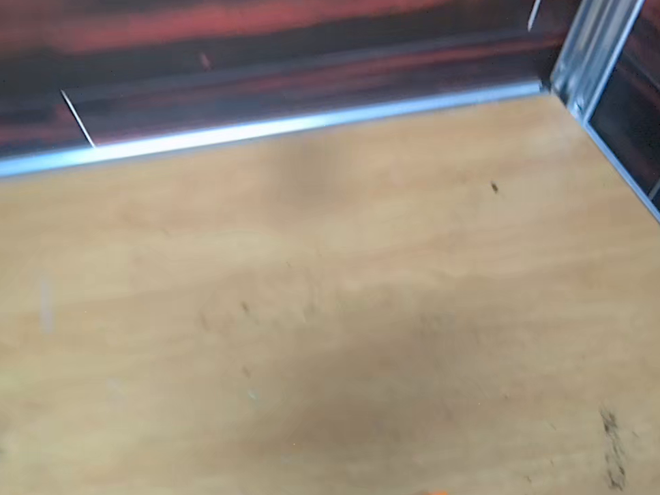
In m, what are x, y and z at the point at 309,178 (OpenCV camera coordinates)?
(-0.018, -0.055, 0.406)

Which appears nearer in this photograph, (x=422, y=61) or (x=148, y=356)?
(x=148, y=356)

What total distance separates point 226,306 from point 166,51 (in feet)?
0.784

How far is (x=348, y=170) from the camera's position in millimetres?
410

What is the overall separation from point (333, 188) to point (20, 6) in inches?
11.31

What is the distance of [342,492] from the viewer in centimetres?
24.6

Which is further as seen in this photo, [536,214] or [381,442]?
[536,214]

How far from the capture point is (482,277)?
13.25 inches

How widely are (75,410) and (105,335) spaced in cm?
5.1

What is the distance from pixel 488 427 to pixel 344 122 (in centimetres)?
29.6

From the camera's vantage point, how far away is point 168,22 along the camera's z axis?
1.327 ft

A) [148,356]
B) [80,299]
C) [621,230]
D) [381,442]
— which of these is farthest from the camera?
[621,230]

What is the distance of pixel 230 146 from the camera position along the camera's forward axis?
1.431 ft

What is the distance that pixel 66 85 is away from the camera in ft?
1.383

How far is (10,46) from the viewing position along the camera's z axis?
15.29 inches

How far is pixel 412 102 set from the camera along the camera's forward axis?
49.2 cm

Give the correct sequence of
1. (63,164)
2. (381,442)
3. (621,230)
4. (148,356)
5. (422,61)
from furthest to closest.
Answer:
(422,61)
(63,164)
(621,230)
(148,356)
(381,442)

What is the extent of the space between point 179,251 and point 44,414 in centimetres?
14.0

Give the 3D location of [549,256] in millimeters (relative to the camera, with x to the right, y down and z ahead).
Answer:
(162, 7, 347)

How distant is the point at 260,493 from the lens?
0.808ft

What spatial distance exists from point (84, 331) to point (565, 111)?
45.5 centimetres

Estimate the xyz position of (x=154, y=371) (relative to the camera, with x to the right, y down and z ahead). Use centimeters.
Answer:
(-11.6, 7.7, 29.2)

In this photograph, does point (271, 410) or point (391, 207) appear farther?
point (391, 207)
